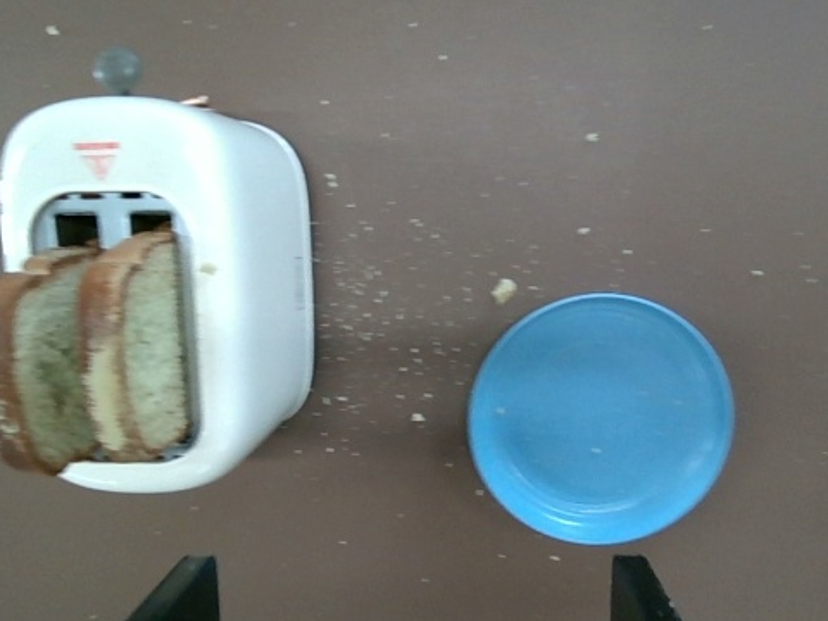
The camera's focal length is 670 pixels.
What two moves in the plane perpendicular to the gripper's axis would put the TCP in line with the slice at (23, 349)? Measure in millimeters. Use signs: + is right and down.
-188, -36

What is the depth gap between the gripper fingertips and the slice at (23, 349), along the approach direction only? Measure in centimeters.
14.0

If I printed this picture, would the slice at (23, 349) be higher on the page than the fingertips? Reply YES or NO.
YES

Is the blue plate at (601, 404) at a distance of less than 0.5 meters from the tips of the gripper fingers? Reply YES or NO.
YES

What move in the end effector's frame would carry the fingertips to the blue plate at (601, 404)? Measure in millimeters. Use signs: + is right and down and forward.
120, 37, 356

